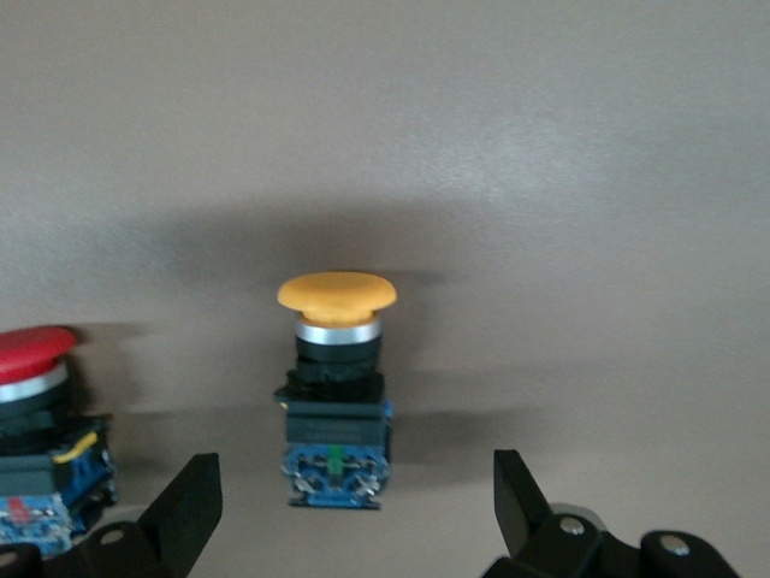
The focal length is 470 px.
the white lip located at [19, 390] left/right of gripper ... left
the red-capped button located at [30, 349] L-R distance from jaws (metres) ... 0.115 to the left
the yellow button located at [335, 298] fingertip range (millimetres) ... 59
